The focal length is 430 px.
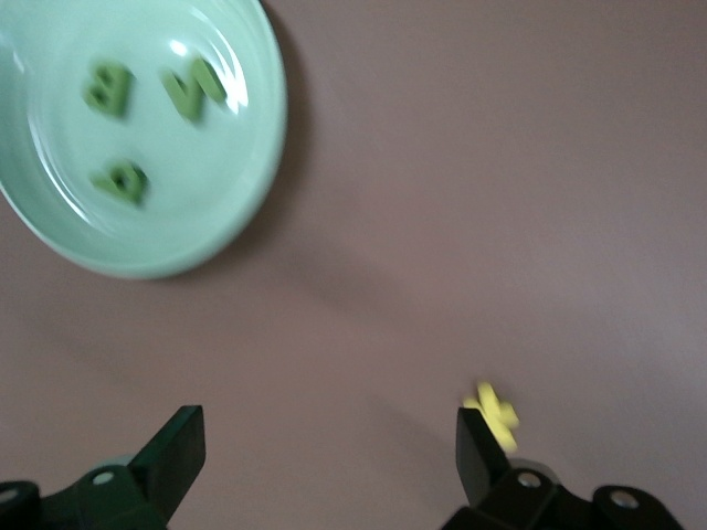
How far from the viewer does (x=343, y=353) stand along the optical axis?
27.1 cm

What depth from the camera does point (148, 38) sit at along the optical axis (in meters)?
0.259

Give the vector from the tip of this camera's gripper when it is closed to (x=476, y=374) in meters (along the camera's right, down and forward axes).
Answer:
(0.083, 0.001, 0.095)

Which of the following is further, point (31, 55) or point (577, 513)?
point (31, 55)

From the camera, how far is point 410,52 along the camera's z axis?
0.788 ft

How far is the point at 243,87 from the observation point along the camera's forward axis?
25.0 cm

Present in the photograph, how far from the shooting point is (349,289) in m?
0.265

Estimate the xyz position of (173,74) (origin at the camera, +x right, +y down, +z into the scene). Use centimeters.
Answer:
(-11.1, -11.8, 25.7)

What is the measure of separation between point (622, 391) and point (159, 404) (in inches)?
11.74

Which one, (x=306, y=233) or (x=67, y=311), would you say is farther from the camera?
(x=67, y=311)

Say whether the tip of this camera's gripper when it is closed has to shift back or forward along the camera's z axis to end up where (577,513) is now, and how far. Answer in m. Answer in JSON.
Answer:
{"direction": "back", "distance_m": 0.065}

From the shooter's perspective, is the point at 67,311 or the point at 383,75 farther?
the point at 67,311

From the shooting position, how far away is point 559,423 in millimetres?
254

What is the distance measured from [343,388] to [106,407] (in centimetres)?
17.7

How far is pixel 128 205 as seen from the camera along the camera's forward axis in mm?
274

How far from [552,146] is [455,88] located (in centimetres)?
6.2

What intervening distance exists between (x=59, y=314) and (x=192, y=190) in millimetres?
142

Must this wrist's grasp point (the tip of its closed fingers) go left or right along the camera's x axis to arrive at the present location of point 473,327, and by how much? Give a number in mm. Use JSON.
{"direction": "right", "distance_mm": 80}

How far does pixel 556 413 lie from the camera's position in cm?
25.4

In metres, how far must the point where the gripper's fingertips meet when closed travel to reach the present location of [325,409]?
0.118

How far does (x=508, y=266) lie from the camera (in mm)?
247

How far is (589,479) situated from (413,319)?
143 millimetres

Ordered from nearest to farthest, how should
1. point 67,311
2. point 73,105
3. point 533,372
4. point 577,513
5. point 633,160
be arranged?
1. point 577,513
2. point 633,160
3. point 533,372
4. point 73,105
5. point 67,311

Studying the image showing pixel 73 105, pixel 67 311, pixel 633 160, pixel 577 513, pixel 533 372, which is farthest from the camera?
pixel 67 311

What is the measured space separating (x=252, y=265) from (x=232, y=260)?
0.014 m

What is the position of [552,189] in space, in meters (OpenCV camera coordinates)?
(0.109, -0.045, 0.237)

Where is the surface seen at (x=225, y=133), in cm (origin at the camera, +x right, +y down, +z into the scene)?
(-7.9, -8.3, 25.7)
